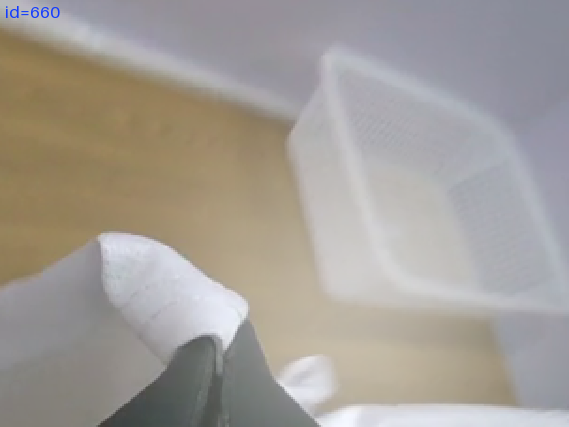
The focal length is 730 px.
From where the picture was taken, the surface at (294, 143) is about 0.782 metres away.
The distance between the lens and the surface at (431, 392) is 0.785 metres.
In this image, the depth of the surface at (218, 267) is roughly 0.663 metres.
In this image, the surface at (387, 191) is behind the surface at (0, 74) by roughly 0.299 metres.
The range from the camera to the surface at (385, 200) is 0.889 metres.
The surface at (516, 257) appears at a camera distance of 0.895 metres.
